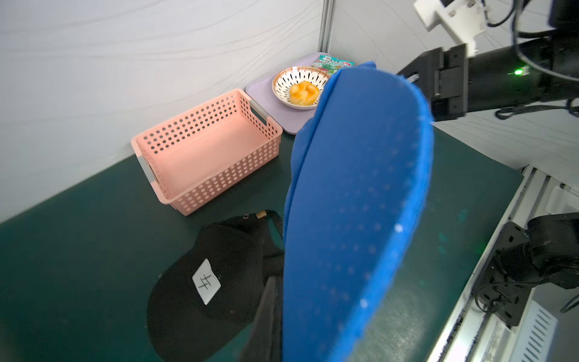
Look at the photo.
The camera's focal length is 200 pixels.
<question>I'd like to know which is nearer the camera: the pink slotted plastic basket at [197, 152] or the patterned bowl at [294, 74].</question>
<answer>The pink slotted plastic basket</answer>
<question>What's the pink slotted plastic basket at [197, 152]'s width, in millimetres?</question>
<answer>290 mm</answer>
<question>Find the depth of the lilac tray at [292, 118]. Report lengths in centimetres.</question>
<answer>60.1 cm</answer>
